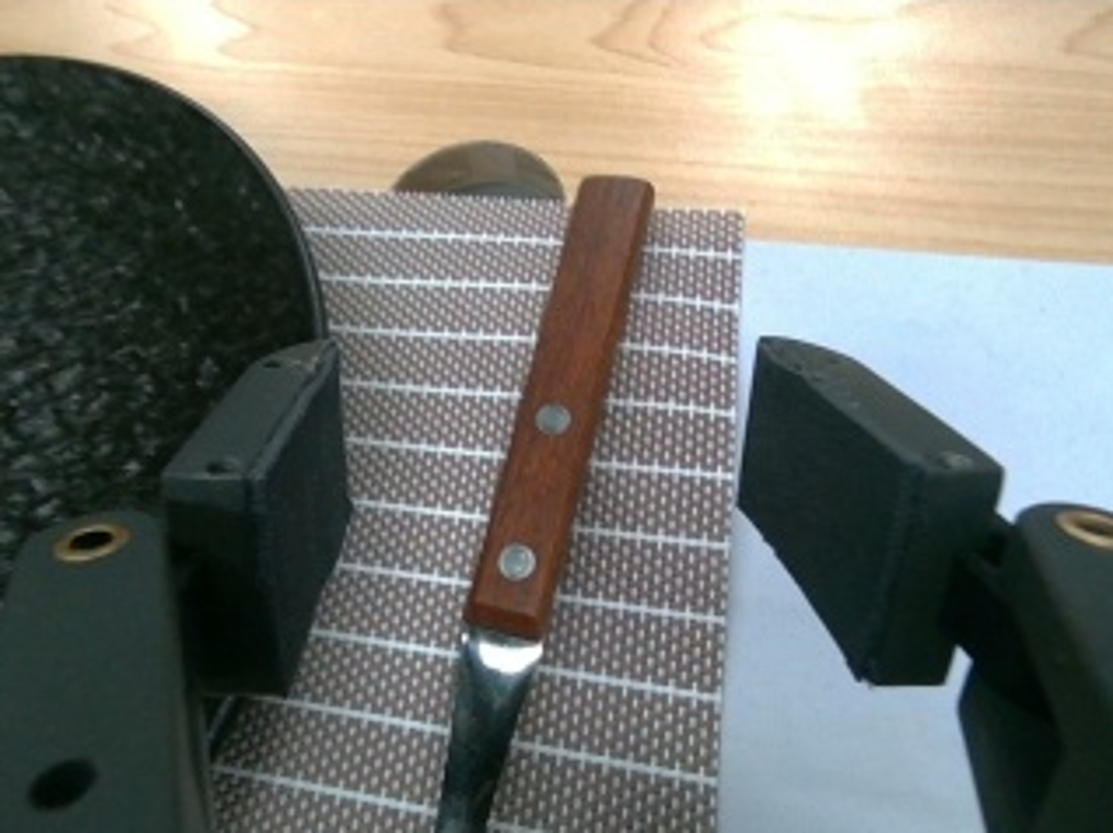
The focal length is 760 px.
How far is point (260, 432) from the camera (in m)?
0.083
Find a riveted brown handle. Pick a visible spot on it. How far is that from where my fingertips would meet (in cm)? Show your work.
Where the fingertips would meet: at (552, 457), depth ≈ 11.2 cm
Riveted brown handle: at (561, 404), depth ≈ 13.6 cm
Ahead = object depth − fingertip depth = 13.6 − 11.2 = 2.4 cm
Right of the fingertips ≈ 0.4 cm
Down from the fingertips ≈ -0.8 cm
Total distance = √(ahead² + right² + down²) = √(2.4² + 0.4² + (-0.8)²) = 2.6 cm
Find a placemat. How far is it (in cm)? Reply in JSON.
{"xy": [435, 264], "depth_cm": 16.9}
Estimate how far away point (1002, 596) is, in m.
0.070
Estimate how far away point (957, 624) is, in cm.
7.6
